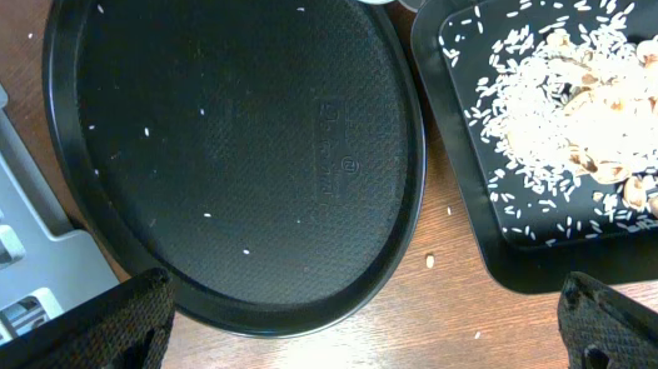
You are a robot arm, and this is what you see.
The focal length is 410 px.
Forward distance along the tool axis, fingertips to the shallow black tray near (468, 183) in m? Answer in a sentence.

The shallow black tray near (468, 183) is 0.16 m ahead.

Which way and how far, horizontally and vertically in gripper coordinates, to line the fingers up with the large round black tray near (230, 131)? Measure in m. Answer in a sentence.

To line the gripper up with the large round black tray near (230, 131) in its own frame, it should move 0.11 m left and 0.06 m down.

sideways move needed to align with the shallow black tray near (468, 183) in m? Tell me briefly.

0.07 m right or so.

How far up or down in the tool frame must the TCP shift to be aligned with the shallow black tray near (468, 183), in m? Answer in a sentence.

The gripper's vertical error to the shallow black tray near (468, 183), expressed in its own frame, is 0.06 m down.

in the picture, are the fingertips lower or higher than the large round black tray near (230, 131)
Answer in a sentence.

The fingertips are lower in the picture.

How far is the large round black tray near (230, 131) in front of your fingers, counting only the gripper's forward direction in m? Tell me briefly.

Roughly 0.24 m.

